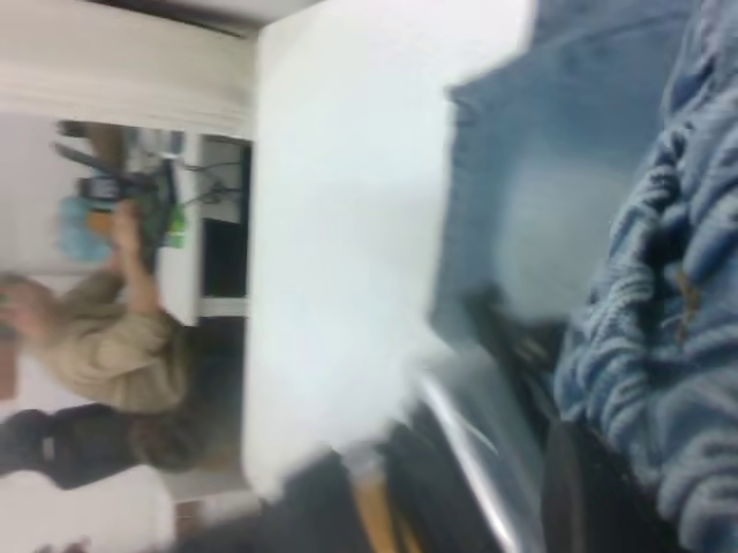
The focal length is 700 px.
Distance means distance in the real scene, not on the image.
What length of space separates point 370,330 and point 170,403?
1.502 m

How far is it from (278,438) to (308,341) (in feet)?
0.507

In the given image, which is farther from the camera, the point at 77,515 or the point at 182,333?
the point at 77,515

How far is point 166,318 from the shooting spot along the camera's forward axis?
6.217 feet

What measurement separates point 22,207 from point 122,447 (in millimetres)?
933

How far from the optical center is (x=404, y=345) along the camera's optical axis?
0.573m

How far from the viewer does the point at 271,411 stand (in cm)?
86.0

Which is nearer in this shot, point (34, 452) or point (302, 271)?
point (302, 271)

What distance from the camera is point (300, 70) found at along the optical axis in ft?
2.485

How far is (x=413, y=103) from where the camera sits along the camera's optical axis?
0.552 meters

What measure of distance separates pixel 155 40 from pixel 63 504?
2.398 meters

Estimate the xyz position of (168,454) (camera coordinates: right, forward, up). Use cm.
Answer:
(-52.9, 192.3, -47.1)

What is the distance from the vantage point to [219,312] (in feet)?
5.507

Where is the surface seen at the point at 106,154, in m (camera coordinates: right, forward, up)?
(-0.774, 2.134, 0.385)

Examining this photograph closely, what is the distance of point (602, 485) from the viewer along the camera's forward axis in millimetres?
100

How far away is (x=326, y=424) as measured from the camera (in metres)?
0.713

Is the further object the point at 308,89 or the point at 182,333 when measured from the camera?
the point at 182,333

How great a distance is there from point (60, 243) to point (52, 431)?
2.219 feet

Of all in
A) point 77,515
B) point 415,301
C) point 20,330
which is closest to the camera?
point 415,301

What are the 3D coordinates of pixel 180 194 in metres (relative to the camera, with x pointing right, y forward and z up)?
(-0.440, 1.696, 0.213)

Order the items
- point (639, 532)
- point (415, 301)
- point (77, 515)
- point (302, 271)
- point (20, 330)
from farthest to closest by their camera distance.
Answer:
point (77, 515) > point (20, 330) > point (302, 271) > point (415, 301) > point (639, 532)

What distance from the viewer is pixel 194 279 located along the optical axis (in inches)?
64.17

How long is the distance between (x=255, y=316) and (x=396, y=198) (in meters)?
0.388
